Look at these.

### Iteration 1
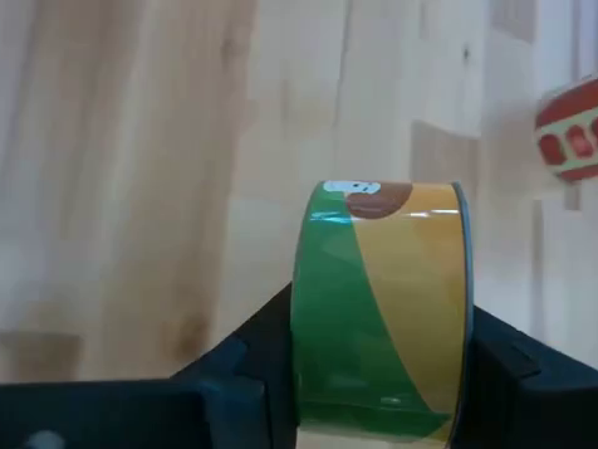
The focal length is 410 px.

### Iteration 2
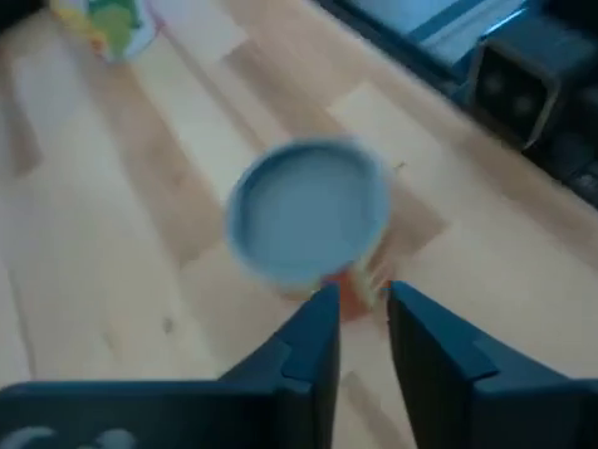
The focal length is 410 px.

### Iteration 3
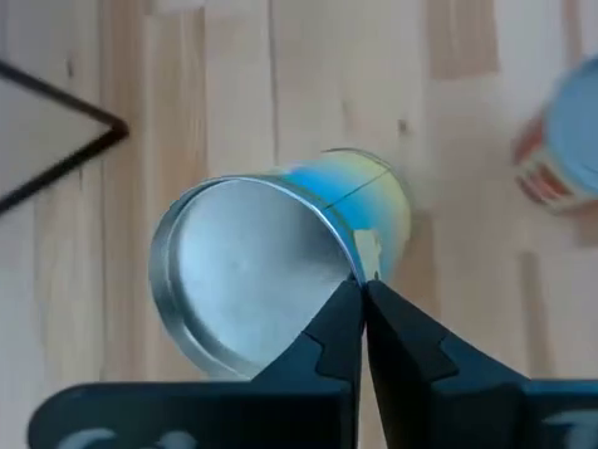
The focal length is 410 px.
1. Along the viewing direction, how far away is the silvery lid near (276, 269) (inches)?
5.0in
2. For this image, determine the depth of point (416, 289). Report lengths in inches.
8.6in
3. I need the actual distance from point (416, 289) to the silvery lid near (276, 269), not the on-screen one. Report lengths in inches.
4.7in
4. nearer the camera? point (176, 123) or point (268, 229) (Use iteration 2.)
point (268, 229)
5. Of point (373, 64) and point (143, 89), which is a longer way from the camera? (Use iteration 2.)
point (143, 89)
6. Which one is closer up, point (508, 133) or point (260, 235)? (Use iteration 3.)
point (260, 235)
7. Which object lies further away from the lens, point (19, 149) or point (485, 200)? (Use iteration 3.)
point (19, 149)
